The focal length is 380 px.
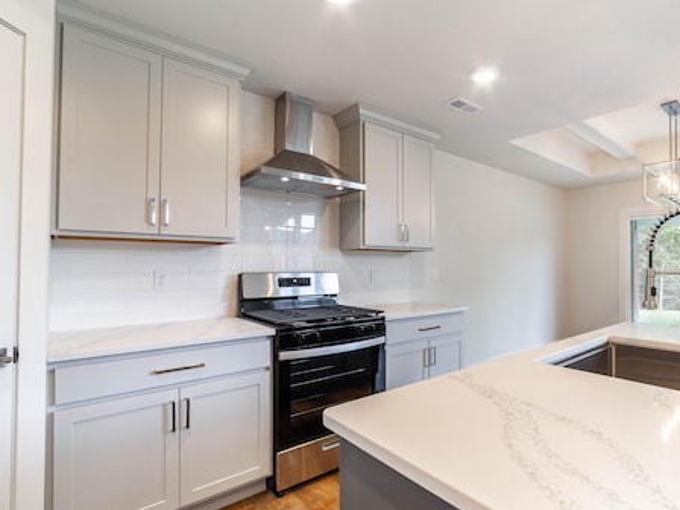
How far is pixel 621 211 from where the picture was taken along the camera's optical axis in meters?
4.46

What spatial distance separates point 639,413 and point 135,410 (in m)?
1.87

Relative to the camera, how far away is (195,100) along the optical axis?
2.17 metres

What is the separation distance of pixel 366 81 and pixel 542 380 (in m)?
1.99

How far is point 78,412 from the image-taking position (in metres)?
1.65

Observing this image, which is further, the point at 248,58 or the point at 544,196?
the point at 544,196

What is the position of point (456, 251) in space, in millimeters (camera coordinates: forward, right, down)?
(3785, 1223, -39)

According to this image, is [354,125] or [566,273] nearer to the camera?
[354,125]

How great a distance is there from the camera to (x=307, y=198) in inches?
112

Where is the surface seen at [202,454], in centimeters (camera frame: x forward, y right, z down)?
(190, -64, 96)

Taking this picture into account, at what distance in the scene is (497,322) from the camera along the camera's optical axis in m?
4.12

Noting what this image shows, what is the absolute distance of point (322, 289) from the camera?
2.83 m

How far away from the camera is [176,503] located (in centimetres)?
184

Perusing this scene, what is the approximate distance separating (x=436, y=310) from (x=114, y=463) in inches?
80.6

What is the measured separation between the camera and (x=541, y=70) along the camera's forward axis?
6.88ft

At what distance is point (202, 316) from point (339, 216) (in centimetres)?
122

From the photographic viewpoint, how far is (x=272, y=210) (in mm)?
2712

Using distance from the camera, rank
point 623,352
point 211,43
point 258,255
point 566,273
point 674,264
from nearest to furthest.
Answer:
point 623,352 → point 211,43 → point 258,255 → point 674,264 → point 566,273

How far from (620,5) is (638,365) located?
1.63 meters

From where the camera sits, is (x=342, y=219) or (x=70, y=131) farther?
(x=342, y=219)

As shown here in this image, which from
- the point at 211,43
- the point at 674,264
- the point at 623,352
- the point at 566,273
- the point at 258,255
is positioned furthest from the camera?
the point at 566,273

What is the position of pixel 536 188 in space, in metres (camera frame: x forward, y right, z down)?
(4.67, 2.59, -0.86)

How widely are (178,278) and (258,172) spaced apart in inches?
31.2
